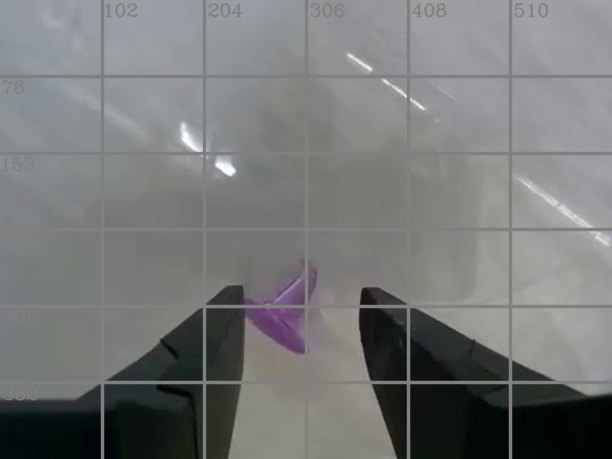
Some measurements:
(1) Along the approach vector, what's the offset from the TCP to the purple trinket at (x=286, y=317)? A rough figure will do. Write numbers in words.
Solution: one centimetre
